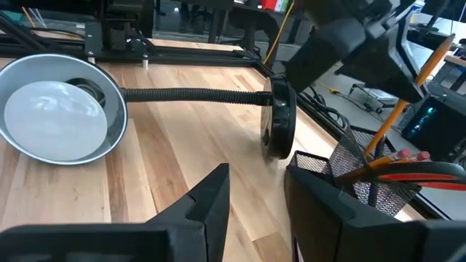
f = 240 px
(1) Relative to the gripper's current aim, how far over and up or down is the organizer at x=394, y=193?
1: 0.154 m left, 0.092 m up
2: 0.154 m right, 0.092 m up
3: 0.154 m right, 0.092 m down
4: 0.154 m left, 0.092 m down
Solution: 3
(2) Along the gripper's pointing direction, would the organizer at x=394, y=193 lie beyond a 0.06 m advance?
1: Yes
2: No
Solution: 1
